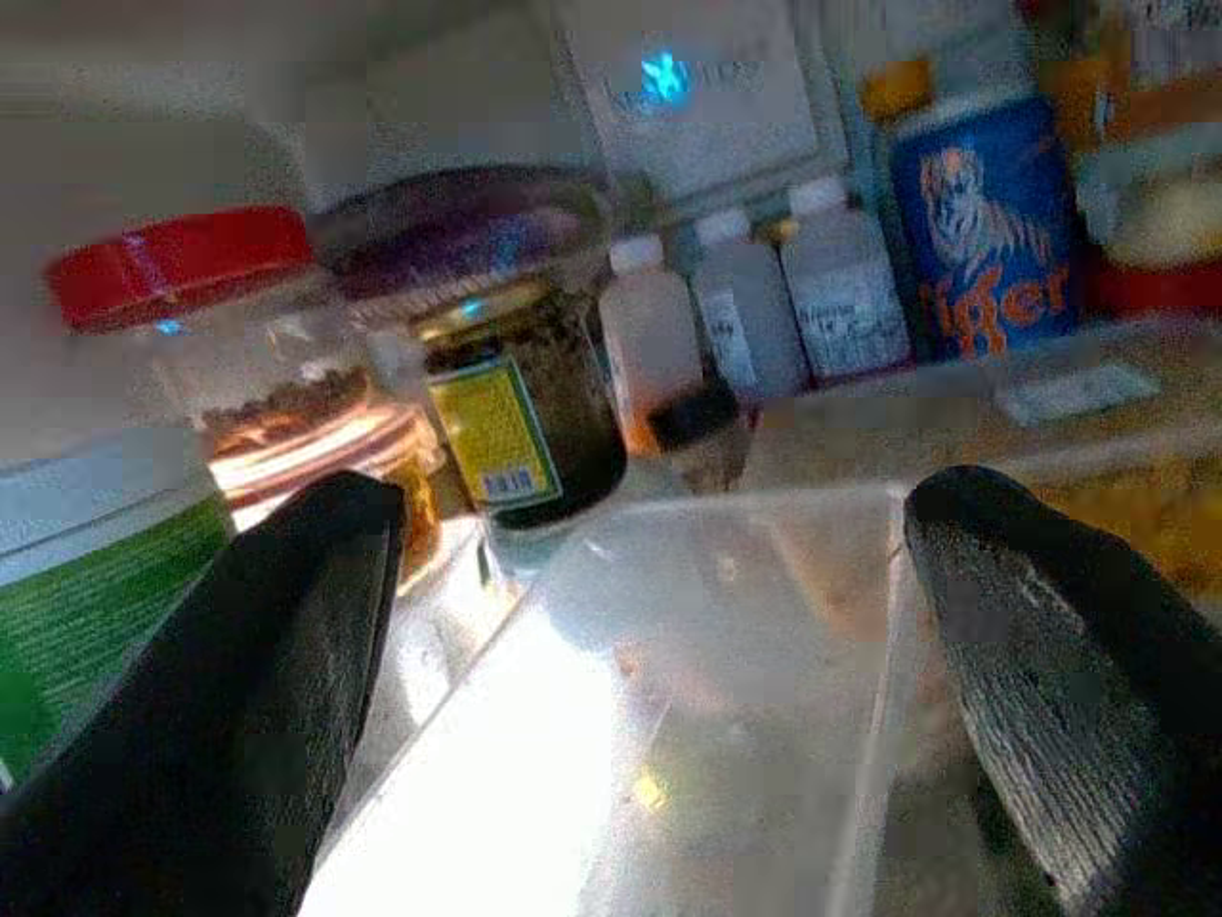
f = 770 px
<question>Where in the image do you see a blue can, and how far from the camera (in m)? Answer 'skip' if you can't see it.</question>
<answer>(974, 193), 0.297 m</answer>
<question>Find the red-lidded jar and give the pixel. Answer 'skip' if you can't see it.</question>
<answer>(193, 323)</answer>
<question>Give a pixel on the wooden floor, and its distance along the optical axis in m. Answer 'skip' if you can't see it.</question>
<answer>skip</answer>
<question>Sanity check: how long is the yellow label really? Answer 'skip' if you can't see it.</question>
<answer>Somewhere around 0.054 m.</answer>
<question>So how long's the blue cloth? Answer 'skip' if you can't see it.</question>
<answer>skip</answer>
